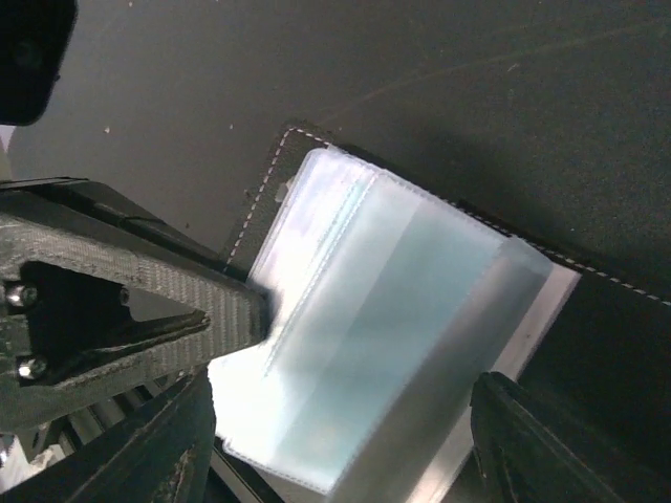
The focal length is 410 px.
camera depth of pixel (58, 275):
11.7 cm
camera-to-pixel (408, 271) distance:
10.6 cm
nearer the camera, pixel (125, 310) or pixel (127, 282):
pixel (127, 282)
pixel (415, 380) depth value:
11.1 cm
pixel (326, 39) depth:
19.5 cm
